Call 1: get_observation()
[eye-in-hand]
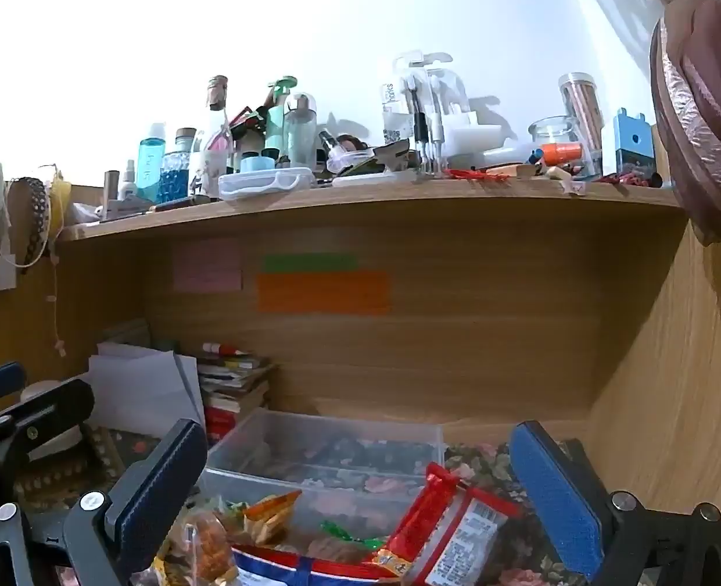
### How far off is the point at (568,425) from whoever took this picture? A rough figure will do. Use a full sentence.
Measured from the camera, the point at (568,425) is 46 cm away.

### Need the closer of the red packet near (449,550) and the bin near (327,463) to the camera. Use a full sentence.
Looking at the red packet near (449,550) and the bin near (327,463), what sits nearer the lens is the red packet.

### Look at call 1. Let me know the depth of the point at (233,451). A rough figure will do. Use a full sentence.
The range from the camera to the point at (233,451) is 39 cm.

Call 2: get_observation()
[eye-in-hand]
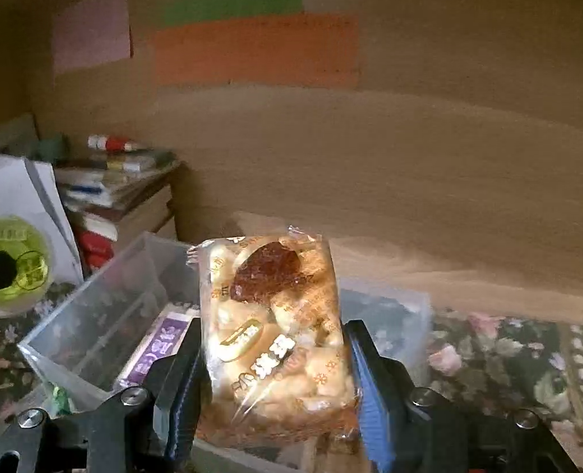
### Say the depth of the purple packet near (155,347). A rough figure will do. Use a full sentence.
Seen from the camera, the purple packet near (155,347) lies at a depth of 26 cm.

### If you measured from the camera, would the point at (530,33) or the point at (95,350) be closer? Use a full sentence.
Depth-wise, of the point at (530,33) and the point at (95,350), the nearer is the point at (530,33).

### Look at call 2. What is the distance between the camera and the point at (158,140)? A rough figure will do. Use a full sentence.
Along the camera's viewing axis, the point at (158,140) is 36 cm out.

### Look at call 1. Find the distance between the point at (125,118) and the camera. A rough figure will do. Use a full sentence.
The distance from the camera to the point at (125,118) is 60 cm.

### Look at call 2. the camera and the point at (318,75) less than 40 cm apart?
Yes.

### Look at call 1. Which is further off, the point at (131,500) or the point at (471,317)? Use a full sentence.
As for the point at (131,500) and the point at (471,317), the farther away is the point at (471,317).

